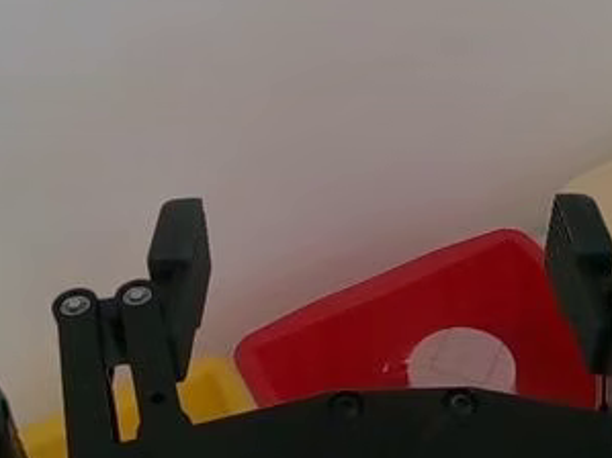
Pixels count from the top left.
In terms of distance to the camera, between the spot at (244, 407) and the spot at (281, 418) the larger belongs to the spot at (244, 407).
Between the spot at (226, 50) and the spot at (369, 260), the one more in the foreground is the spot at (226, 50).
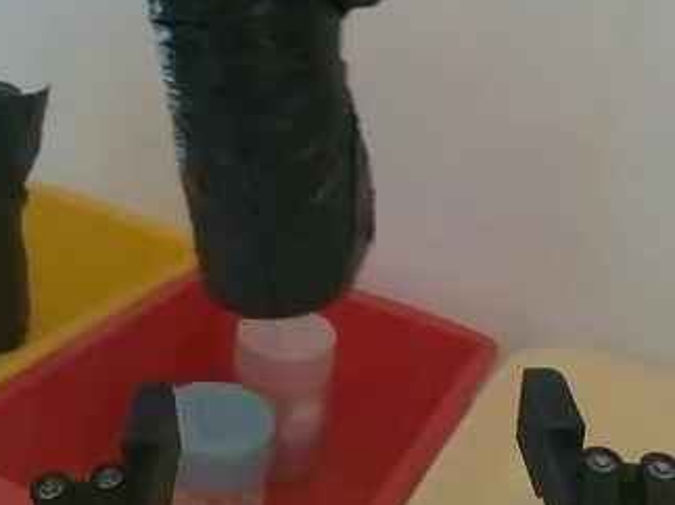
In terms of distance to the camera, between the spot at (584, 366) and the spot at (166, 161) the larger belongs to the spot at (166, 161).
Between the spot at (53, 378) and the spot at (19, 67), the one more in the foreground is the spot at (53, 378).
